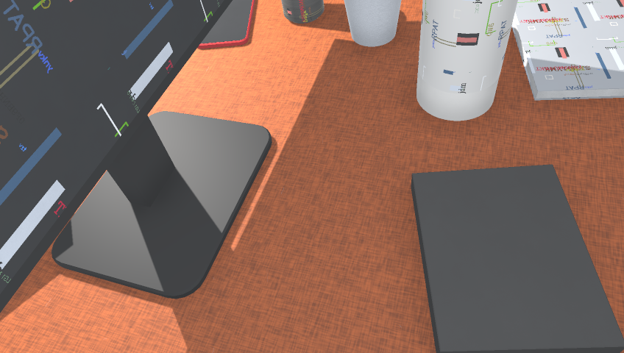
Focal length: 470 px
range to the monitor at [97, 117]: 0.380 metres
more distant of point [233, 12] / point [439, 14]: point [233, 12]
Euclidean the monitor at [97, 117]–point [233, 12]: 0.386 metres
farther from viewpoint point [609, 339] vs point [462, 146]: point [462, 146]
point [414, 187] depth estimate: 0.444 metres
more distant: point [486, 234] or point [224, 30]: point [224, 30]
